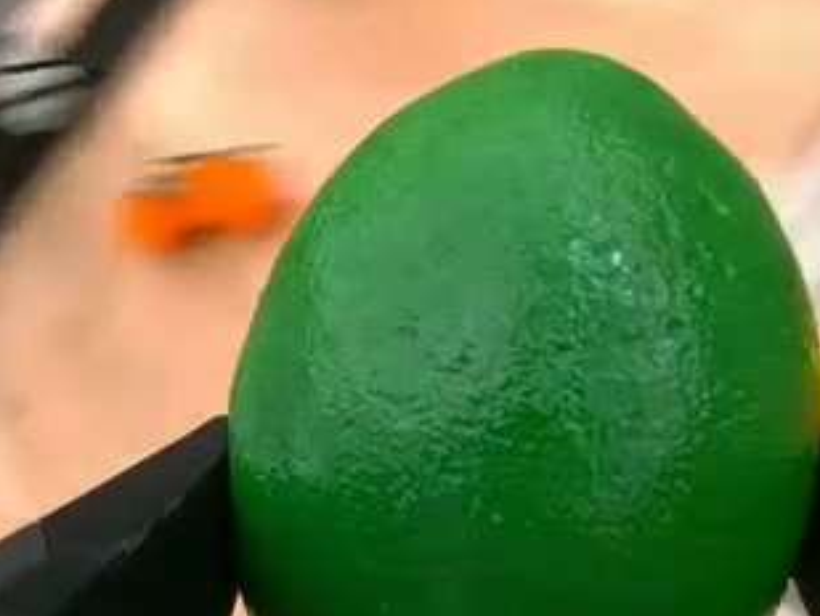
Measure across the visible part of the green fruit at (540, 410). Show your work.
Real span ≈ 6.0 cm
Edge pixels: (232, 410), (818, 410)
Apparent span = 818 - 232 = 586 px
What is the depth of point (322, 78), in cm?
55.8
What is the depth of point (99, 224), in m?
0.614
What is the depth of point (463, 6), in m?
0.522
